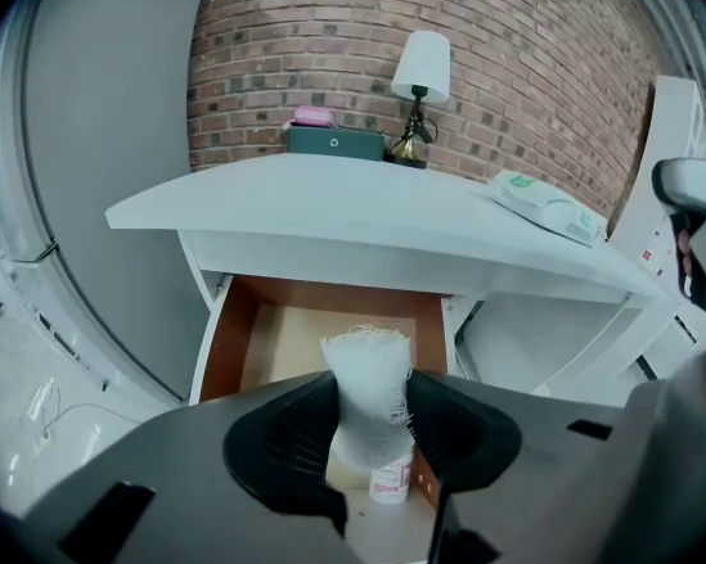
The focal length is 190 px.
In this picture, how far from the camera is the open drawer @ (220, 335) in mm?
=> 212 mm
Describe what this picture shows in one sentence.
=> A dark gripper holds a white, frayed-edged bundle of fabric in front of an open drawer in a white desk that has a lamp and other items on top.
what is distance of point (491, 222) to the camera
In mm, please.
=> 140 mm
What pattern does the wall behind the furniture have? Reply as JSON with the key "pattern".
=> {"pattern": "brick"}
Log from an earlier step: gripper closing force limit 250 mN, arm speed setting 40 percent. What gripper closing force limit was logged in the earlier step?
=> The logged gripper closing force limit was 250 mN.
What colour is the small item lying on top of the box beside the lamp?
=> Pink
